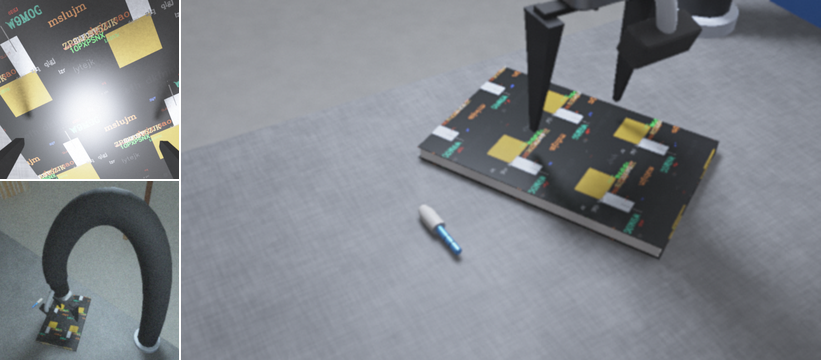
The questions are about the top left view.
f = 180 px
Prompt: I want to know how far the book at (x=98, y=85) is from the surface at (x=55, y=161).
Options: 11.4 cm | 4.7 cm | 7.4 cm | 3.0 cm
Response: 7.4 cm

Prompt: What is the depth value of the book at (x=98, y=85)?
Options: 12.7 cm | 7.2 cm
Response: 12.7 cm

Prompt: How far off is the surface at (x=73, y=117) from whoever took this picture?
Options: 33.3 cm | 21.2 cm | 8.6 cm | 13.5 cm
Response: 13.5 cm

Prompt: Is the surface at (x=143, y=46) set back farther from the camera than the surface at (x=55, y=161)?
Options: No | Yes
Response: No

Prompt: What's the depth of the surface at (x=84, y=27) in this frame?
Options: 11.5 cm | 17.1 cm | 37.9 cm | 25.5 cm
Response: 11.5 cm

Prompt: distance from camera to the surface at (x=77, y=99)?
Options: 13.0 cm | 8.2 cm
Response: 13.0 cm

